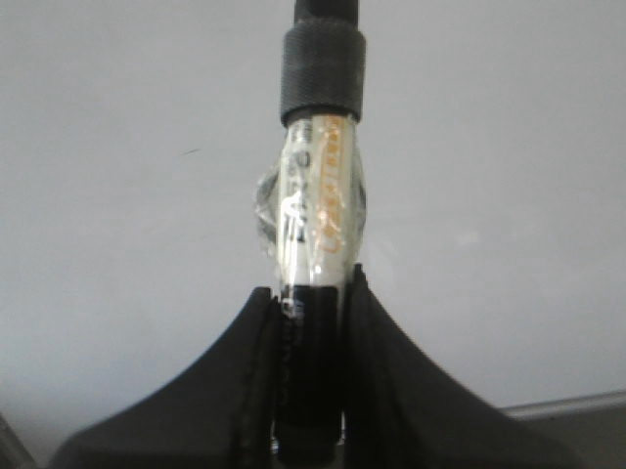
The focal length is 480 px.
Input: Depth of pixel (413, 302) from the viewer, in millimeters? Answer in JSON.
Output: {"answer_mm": 349}
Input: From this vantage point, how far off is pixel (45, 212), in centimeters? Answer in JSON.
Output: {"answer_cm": 30.7}
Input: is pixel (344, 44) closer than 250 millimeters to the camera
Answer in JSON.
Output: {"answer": true}
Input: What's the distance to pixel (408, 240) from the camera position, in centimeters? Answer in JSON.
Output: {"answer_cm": 32.4}
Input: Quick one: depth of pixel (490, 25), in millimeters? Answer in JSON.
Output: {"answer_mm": 259}
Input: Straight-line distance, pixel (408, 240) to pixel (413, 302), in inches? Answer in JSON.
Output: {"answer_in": 2.1}
